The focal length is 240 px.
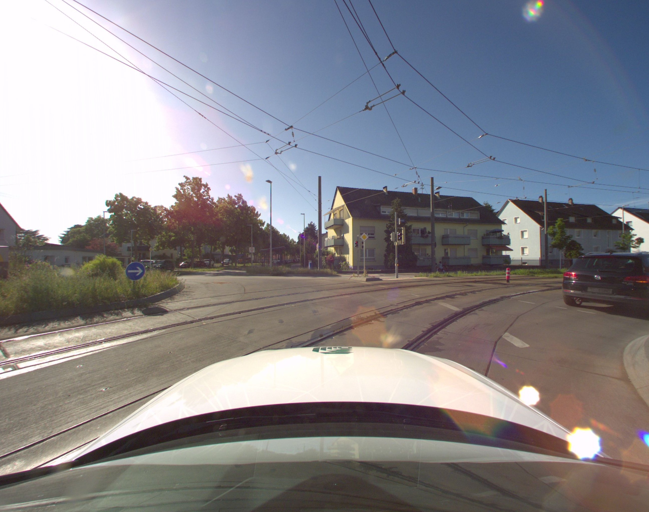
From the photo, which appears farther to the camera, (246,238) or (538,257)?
(246,238)

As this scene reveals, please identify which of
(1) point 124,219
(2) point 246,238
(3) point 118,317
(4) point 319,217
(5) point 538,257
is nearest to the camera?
(3) point 118,317

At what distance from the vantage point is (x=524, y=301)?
8134 millimetres

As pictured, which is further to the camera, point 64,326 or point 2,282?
point 2,282

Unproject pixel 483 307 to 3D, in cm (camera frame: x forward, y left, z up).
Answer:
(713, -454, -155)

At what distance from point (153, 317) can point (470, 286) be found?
41.6ft

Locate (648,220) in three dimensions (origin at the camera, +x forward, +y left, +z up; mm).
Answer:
(47832, -62869, 6578)

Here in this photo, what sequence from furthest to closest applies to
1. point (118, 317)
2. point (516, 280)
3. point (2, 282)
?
point (516, 280) → point (2, 282) → point (118, 317)

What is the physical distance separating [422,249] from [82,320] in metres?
33.0

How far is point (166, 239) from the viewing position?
50414mm

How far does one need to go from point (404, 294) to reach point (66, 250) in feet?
147

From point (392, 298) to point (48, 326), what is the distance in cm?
878

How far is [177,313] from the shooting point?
6.26 meters

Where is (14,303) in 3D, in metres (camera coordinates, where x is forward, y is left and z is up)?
(5.64, 7.32, -1.12)

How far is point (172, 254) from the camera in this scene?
64.6 meters

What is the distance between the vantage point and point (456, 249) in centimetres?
3447

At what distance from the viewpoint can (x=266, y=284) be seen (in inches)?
494

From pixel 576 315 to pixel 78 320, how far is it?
477 inches

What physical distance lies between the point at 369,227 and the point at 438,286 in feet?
63.8

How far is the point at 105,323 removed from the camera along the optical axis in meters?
5.35

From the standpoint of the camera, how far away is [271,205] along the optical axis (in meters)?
22.9

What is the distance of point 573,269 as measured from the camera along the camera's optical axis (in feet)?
22.5

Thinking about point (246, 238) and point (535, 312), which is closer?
point (535, 312)
